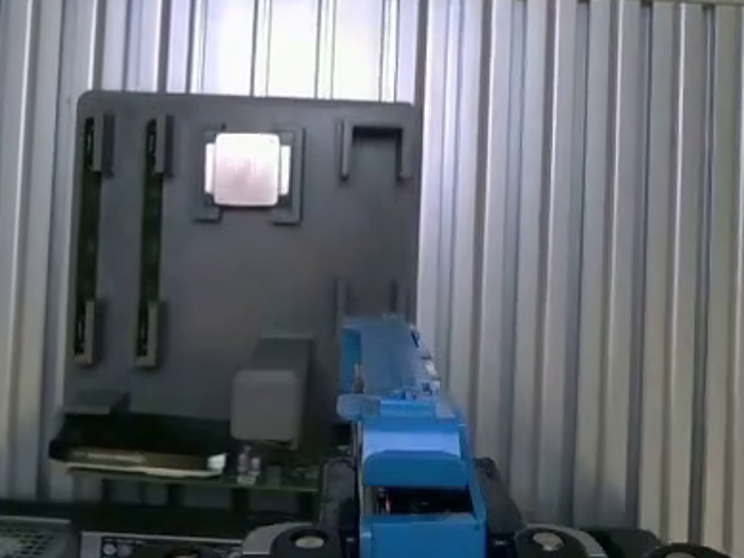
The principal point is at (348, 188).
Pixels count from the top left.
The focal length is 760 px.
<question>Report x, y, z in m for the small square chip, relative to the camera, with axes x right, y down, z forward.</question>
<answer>(-0.057, -0.011, 0.434)</answer>
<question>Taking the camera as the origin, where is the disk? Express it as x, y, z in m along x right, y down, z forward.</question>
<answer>(0.009, 0.043, 0.114)</answer>
